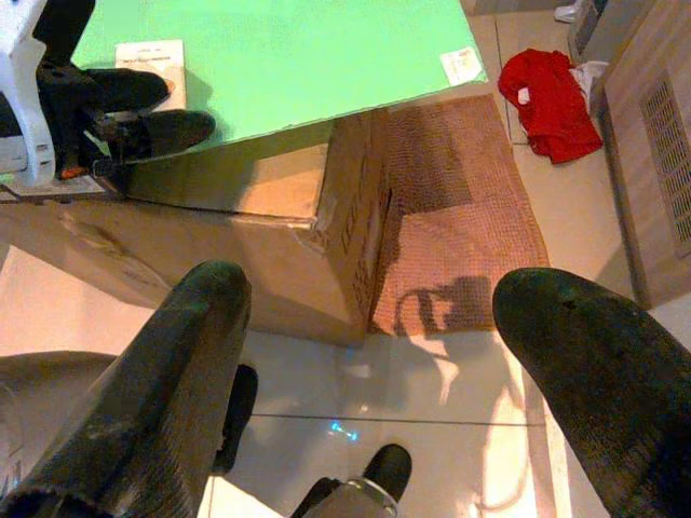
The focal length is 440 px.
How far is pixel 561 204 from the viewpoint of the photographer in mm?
789

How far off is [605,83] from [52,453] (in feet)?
3.055

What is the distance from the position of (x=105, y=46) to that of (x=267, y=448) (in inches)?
23.91

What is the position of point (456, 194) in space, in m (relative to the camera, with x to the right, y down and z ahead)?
(0.209, -0.117, 0.812)

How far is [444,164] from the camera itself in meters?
0.837

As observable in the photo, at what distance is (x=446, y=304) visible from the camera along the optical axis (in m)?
0.744

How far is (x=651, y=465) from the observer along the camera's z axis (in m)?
0.061

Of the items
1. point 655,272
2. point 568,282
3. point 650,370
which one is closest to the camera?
point 650,370

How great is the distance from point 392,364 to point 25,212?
0.547 metres

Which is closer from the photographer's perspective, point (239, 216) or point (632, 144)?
point (239, 216)

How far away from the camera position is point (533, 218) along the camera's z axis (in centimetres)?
78.1

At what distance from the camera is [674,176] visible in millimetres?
585

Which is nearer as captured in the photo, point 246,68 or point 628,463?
point 628,463

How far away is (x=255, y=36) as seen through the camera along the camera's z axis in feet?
1.045

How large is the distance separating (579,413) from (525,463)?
2.210 ft

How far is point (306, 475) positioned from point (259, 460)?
8.0cm

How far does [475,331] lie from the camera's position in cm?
72.6

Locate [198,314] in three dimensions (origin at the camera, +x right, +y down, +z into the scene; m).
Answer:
(-0.025, 0.010, 0.075)

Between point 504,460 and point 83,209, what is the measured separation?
0.645m

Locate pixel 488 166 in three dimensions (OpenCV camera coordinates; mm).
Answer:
(275, -173, 826)

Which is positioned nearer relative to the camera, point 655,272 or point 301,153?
point 301,153

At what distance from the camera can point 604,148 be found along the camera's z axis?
0.813 m

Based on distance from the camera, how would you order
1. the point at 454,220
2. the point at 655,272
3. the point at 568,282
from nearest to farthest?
the point at 568,282 → the point at 655,272 → the point at 454,220
